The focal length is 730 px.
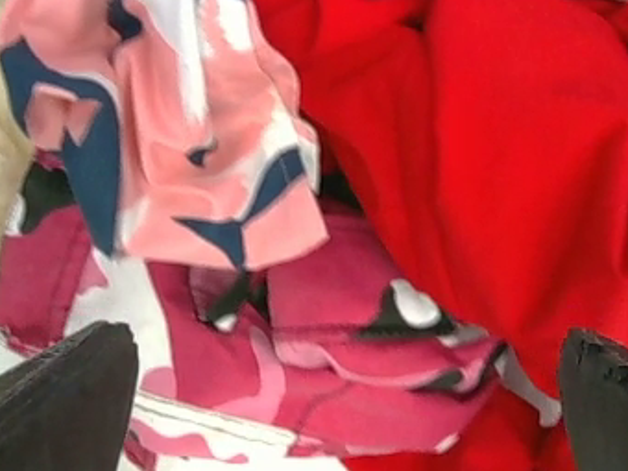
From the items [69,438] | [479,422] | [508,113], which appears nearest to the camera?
[69,438]

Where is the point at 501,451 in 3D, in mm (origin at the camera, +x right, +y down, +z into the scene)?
(111, 128, 419)

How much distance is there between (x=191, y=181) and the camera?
28.7cm

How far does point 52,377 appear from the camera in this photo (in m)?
0.118

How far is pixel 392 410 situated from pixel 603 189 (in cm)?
16.7

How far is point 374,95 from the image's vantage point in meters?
0.283

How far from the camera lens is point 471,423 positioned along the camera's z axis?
41.9cm

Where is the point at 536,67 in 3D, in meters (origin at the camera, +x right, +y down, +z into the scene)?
(0.083, -0.063, 0.266)

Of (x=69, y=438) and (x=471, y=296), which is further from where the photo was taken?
(x=471, y=296)

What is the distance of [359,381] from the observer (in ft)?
1.154

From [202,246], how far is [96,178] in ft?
0.156

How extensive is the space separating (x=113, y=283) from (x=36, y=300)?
42 millimetres

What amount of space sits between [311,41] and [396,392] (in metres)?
0.177

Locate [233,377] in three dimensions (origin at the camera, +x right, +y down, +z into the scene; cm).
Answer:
(-3.9, 7.0, 35.7)

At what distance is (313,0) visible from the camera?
283 millimetres

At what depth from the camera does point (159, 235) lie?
288mm

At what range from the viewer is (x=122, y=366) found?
14.8 cm

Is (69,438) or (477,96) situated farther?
(477,96)

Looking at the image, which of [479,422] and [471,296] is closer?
[471,296]

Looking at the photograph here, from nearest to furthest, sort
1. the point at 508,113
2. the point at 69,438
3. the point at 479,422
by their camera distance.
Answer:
the point at 69,438 < the point at 508,113 < the point at 479,422

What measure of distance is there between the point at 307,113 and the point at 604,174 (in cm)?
11.8

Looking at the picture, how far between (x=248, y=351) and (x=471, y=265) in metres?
0.128

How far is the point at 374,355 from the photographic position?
34.9 centimetres
